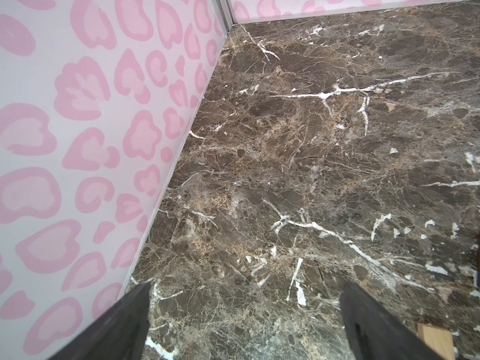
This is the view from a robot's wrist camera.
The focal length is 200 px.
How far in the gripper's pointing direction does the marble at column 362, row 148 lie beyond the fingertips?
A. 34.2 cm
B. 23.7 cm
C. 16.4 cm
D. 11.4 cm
B.
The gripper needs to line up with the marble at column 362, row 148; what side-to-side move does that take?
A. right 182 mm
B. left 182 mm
A.
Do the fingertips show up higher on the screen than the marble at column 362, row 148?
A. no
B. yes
A.
